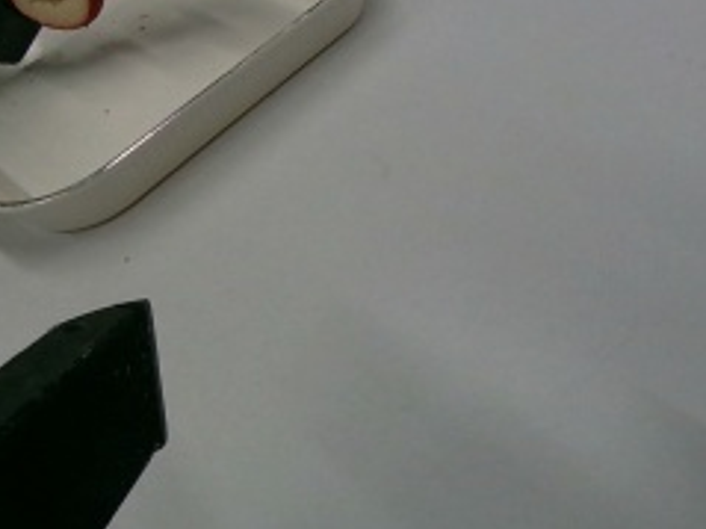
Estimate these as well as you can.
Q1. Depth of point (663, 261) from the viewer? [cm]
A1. 13.4

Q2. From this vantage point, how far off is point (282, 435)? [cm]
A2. 13.4

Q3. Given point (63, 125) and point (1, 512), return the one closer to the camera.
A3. point (1, 512)

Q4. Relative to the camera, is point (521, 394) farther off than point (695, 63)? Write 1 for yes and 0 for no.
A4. 0

